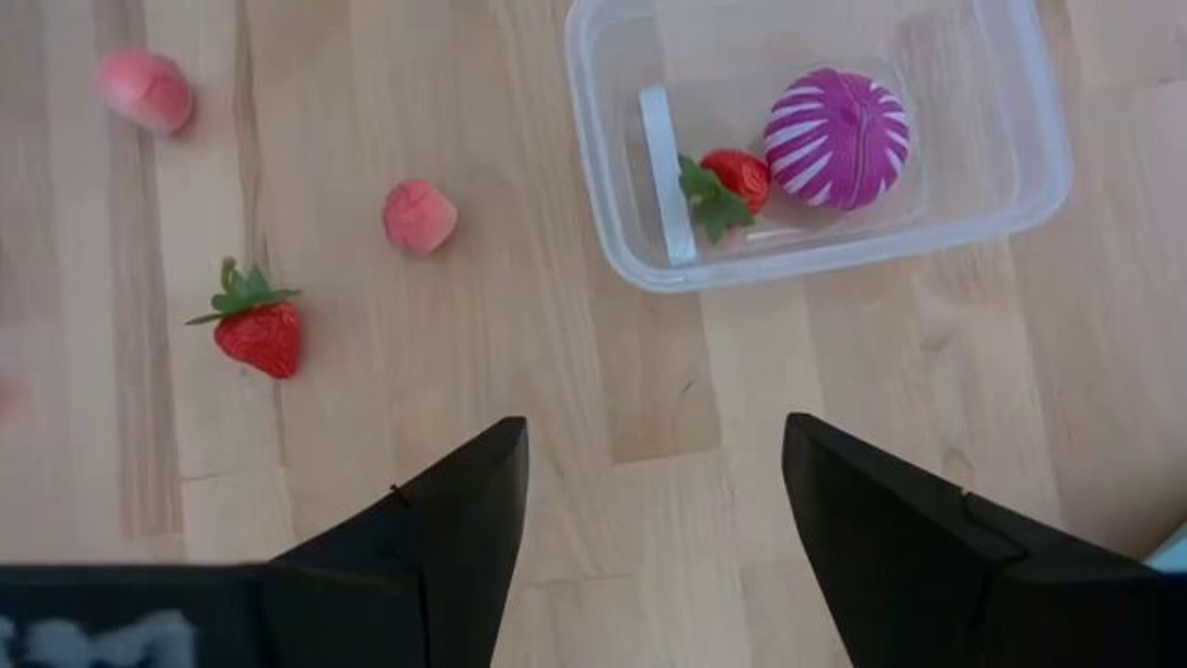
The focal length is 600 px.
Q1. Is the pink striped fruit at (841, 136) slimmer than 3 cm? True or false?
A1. False.

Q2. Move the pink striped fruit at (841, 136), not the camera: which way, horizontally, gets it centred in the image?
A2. Left.

